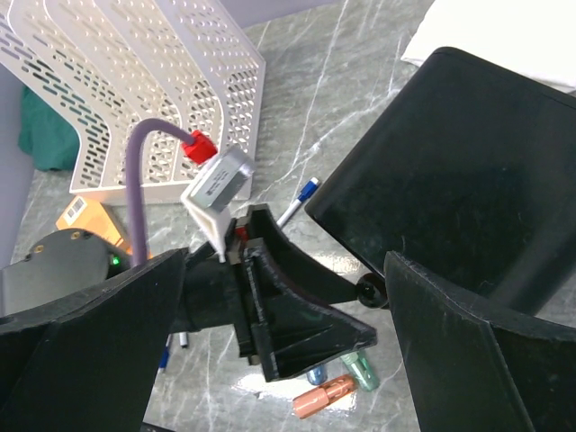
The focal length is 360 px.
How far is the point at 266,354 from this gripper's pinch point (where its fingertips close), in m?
0.116

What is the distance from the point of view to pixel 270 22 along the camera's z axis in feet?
2.137

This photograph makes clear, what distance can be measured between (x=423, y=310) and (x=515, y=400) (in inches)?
1.66

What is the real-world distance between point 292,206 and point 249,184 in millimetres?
91

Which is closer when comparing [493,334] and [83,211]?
[493,334]

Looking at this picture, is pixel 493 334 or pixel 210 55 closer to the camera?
pixel 493 334

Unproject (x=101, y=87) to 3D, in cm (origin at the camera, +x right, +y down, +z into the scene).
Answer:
(-34.4, -22.5, 62.3)

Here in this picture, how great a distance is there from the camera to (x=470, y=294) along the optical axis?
94mm

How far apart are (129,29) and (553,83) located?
603 millimetres

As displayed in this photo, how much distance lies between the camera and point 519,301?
242 millimetres

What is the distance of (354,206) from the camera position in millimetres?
299

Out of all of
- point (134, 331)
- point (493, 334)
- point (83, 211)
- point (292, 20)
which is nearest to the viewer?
point (493, 334)

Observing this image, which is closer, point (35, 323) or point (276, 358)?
point (35, 323)

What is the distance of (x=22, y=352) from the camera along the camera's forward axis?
6.4 centimetres

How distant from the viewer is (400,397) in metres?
0.411

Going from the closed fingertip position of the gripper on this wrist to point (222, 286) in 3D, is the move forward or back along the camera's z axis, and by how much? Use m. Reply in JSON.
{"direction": "forward", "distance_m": 0.095}

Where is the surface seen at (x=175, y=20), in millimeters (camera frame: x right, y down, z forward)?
(-144, -236, 426)

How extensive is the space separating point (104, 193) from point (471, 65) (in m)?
0.578

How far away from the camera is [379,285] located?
29.6 centimetres

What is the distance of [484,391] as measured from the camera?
0.070m

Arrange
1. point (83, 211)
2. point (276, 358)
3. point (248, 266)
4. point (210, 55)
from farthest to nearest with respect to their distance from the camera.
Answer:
point (83, 211), point (210, 55), point (276, 358), point (248, 266)

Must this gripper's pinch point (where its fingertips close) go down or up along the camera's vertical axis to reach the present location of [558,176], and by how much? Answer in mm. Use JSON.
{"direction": "up", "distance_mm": 45}

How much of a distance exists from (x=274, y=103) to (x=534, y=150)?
42.6cm

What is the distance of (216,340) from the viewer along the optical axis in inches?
20.87

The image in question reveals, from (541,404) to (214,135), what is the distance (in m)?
0.625

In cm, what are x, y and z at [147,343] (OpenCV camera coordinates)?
(-4.8, 4.2, 11.4)

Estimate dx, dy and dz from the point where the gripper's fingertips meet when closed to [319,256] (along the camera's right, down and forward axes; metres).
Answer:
(0.039, 0.041, 0.348)
